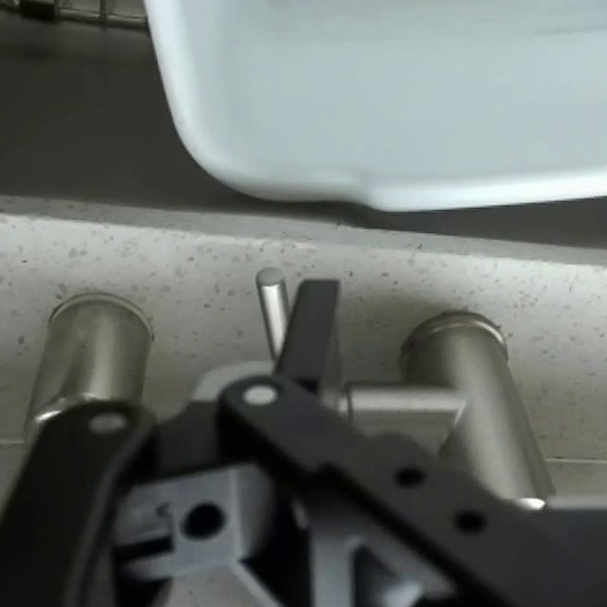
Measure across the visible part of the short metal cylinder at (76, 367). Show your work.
Real span: about 4.2 cm
Edge pixels: (41, 360), (143, 380)
Span in the image = sqrt((143 - 41)^2 + (380 - 360)^2) = 104 px
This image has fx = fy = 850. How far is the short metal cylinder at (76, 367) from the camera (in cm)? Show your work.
Depth = focal length * real span / span in the image = 850 * 4.2 / 104 = 34.3 cm
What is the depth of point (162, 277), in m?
0.378
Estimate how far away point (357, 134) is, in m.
0.426
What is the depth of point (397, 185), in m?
0.401
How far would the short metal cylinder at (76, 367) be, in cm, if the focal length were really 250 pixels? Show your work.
Depth = focal length * real span / span in the image = 250 * 4.2 / 104 = 10.1 cm
